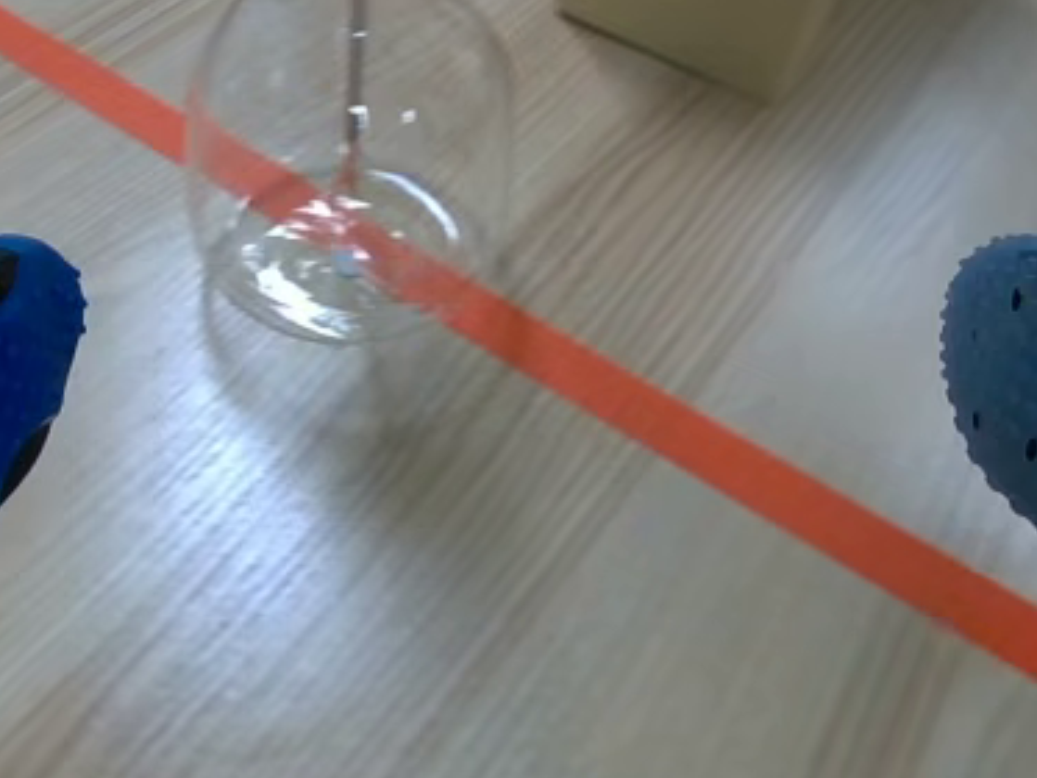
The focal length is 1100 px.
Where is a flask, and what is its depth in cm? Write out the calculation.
Pixel: (348, 106)
Opposite edges: (209, 37), (496, 37)
Span in pixels = 496 − 209 = 287 px
Real span ≈ 7.6 cm
Depth = focal length × real span ÷ span in pixels = 1100 × 7.6 ÷ 287 = 29.1 cm
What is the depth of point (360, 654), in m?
0.260
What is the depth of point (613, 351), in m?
0.327
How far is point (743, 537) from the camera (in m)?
0.287
